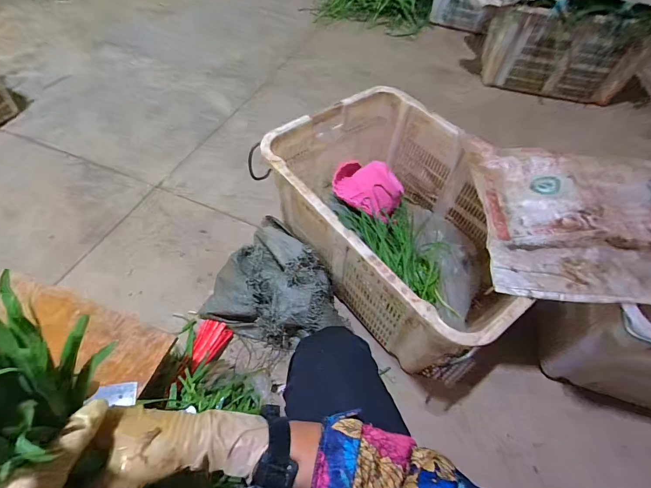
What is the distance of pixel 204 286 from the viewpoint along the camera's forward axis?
3.386 ft

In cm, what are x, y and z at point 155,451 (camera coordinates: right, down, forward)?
(-14.5, 17.7, 27.8)

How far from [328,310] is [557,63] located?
1.881 meters

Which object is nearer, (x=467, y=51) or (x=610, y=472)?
(x=610, y=472)

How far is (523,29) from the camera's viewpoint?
1744mm

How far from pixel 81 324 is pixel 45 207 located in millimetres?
1251

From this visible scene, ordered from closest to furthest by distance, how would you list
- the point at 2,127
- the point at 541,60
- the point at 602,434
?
the point at 602,434 < the point at 2,127 < the point at 541,60

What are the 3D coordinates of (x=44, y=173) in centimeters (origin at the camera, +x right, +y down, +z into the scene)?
(-110.1, -27.5, 129.3)

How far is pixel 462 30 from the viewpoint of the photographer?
2.374 meters

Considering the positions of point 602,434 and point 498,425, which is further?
point 602,434

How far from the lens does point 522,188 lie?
2.742 feet

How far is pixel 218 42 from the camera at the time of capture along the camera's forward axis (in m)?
2.037

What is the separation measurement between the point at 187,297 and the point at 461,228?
0.873 metres

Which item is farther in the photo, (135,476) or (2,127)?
(2,127)

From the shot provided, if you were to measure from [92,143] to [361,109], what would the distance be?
45.37 inches

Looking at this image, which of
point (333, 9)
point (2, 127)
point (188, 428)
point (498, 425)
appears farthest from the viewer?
point (333, 9)

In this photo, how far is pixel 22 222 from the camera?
1.150 meters

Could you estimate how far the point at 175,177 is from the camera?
1.330 m

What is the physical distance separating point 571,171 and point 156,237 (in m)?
1.205

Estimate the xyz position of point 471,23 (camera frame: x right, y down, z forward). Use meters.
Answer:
(0.955, -1.446, 2.278)

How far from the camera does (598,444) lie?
0.957 metres

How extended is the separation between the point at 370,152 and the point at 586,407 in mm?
997

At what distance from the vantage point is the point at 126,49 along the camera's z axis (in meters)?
1.915
